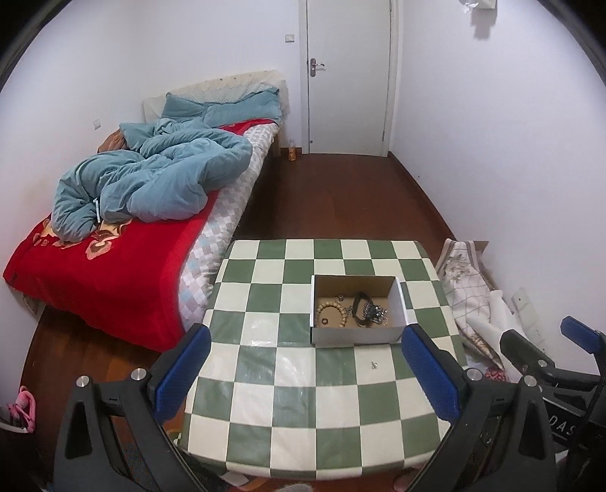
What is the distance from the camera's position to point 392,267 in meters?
0.58

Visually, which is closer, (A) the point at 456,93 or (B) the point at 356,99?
(A) the point at 456,93

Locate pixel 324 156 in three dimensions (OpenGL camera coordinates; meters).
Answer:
(0.199, 1.061, -2.295)

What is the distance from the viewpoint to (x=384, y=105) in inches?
74.55

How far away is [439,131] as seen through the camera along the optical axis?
1243mm

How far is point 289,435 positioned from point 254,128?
1.77 metres

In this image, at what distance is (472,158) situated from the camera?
959 millimetres

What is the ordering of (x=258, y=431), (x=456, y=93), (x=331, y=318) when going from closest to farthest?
(x=258, y=431), (x=331, y=318), (x=456, y=93)

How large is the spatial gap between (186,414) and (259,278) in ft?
1.18

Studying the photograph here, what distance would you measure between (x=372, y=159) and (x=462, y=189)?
135.2 cm

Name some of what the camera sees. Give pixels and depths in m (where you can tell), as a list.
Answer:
- bed [113, 272]: 0.506 m
- blue duvet [152, 186]: 0.598 m
- green-and-white checked table [287, 381]: 0.383 m
- silver chain [378, 314]
- closed door [345, 75]: 1.695 m
- small open cardboard box [358, 334]: 0.401 m

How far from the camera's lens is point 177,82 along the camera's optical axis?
1.61 meters

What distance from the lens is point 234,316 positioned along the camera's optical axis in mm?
482

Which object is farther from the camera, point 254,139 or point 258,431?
point 254,139

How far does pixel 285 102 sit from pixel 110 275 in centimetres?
210.9

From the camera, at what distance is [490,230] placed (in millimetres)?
887

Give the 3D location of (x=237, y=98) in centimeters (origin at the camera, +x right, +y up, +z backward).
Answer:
(-65.5, 152.8, -179.7)

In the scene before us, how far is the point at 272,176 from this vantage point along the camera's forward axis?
6.420 ft
